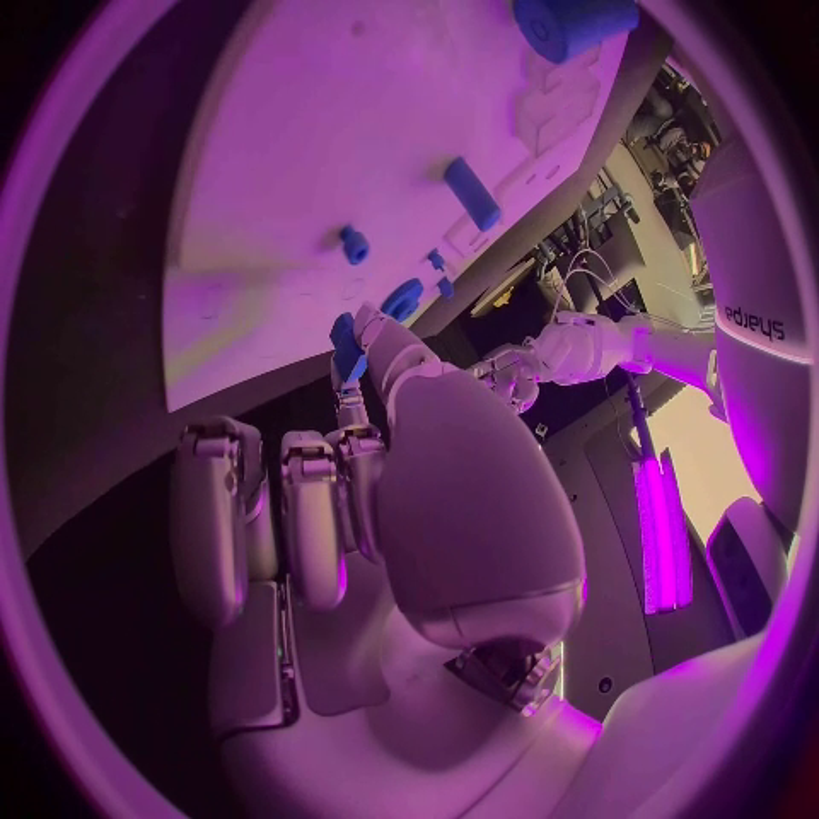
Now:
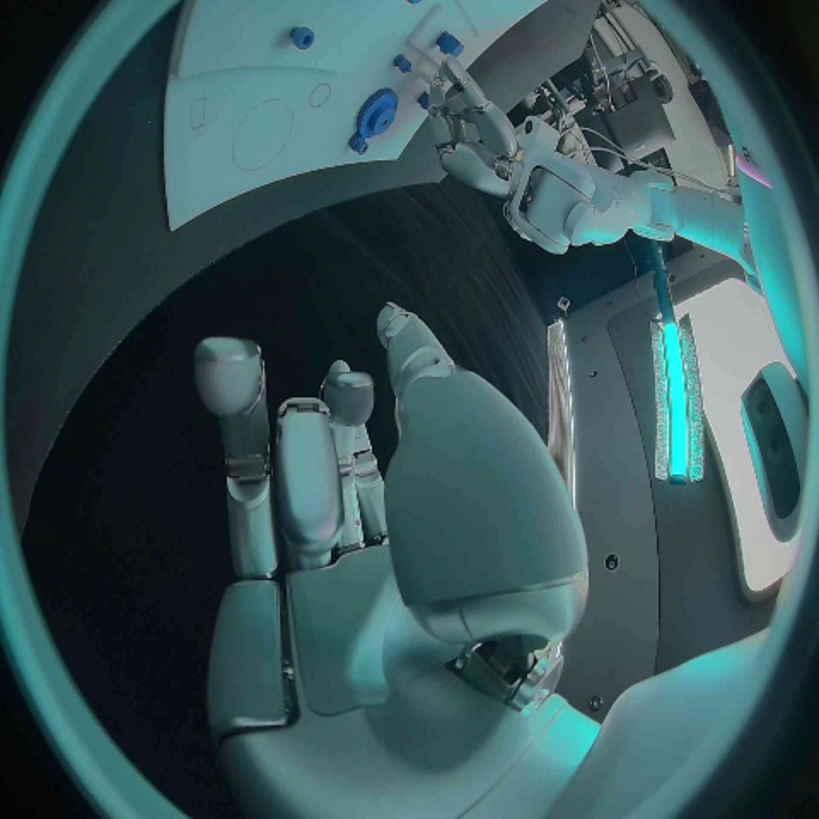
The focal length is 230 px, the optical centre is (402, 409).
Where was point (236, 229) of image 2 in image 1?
[243, 402]
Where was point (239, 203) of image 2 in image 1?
[250, 383]
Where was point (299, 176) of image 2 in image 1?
[315, 356]
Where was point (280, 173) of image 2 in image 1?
[298, 356]
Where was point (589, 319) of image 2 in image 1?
[566, 443]
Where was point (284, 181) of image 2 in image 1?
[299, 361]
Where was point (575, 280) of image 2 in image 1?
[552, 407]
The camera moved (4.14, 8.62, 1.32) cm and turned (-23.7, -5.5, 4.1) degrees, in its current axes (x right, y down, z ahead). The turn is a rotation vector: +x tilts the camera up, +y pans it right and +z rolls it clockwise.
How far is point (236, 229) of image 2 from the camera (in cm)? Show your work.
Match in image 1: (243, 402)
Lens distortion: too large to triangulate
Estimated depth ≈ 19.6 cm
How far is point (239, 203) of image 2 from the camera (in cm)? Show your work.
Match in image 1: (250, 383)
Lens distortion: too large to triangulate
Estimated depth ≈ 16.9 cm
